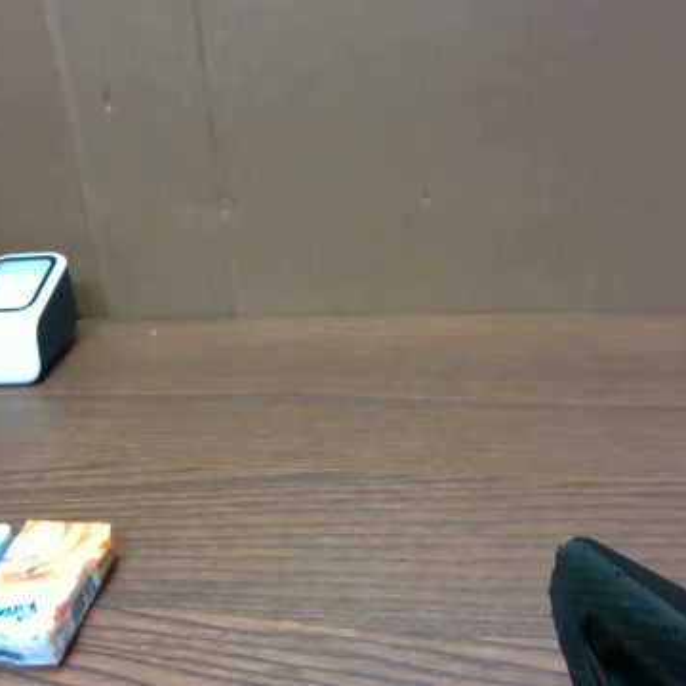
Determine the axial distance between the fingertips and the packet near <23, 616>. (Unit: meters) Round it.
It's 0.14 meters.

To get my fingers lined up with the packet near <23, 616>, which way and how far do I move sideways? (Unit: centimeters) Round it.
For the packet near <23, 616>: 11 centimeters left.

